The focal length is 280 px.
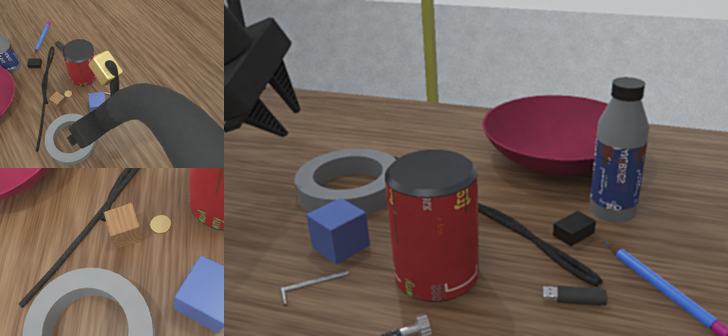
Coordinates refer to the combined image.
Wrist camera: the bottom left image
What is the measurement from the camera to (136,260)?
27.2 centimetres

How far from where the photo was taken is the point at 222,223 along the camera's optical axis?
25.2cm

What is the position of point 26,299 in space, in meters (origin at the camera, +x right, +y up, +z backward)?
(-0.086, -0.048, -0.273)

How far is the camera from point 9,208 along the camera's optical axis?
1.107 feet

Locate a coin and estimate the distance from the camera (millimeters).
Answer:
[160, 224], 281 millimeters

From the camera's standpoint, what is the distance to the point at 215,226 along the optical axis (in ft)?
0.859

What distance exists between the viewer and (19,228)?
0.321 meters

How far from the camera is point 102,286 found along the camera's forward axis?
0.793 feet

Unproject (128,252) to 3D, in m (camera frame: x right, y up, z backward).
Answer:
(0.016, -0.001, -0.277)

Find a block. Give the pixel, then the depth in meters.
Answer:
(211, 293), 0.205 meters

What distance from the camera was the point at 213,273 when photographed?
0.211 metres

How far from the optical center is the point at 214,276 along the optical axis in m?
0.210
